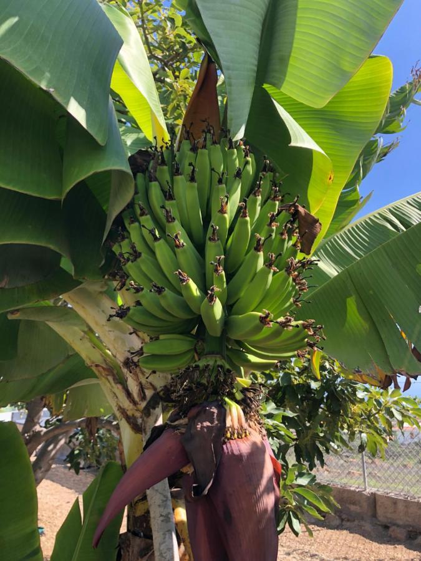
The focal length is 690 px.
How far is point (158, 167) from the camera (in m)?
1.489
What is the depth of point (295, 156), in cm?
161.3
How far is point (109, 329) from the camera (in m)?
1.696
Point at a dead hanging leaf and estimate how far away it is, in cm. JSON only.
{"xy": [204, 444], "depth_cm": 117.2}
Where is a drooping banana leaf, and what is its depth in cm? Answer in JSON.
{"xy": [342, 129], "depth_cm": 166.4}
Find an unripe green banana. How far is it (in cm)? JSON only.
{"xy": [194, 209], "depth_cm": 140.9}
